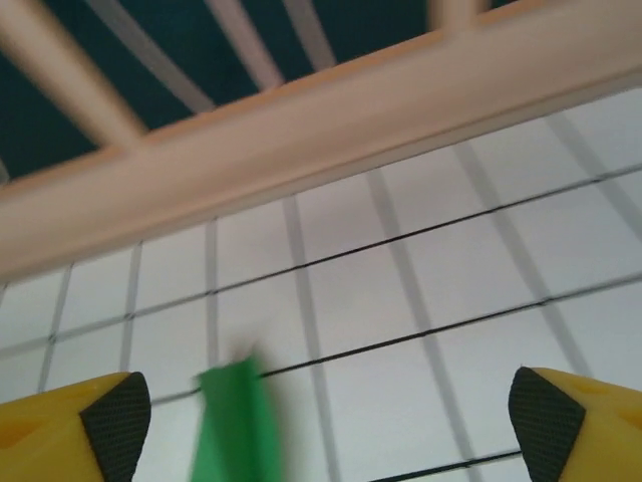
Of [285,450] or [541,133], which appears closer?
[285,450]

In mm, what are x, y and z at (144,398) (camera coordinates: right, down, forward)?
(-42, 37, 95)

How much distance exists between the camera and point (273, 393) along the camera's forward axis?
13.70 inches

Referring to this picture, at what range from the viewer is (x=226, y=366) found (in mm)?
364

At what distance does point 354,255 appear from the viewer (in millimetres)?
399

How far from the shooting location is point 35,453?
60 millimetres

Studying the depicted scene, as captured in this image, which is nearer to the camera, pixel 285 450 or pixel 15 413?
pixel 15 413

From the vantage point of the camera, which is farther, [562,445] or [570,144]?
[570,144]

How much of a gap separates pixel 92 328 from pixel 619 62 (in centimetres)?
64.9

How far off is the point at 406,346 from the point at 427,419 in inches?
2.32

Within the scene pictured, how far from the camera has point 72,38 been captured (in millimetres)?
322

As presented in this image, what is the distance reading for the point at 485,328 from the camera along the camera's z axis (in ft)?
1.077

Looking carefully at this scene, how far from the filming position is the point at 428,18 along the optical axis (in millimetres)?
359

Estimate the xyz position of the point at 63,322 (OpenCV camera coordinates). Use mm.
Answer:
(-299, 90, 456)

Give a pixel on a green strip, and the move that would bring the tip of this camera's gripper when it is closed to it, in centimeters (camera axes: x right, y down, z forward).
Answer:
(239, 427), offset (-7.0, 11.7, 23.6)

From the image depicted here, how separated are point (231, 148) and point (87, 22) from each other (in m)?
0.167

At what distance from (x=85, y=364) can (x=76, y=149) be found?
22.6 cm

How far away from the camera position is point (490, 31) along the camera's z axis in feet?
1.239
